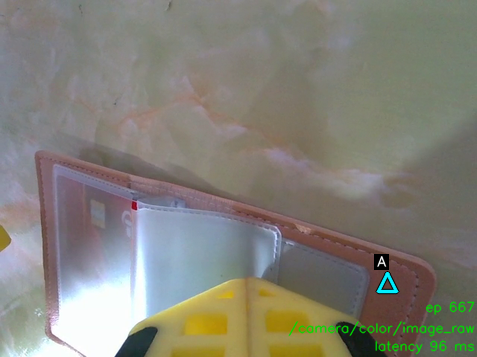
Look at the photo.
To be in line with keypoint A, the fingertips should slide 4 cm right.
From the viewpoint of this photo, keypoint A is 8 cm away.
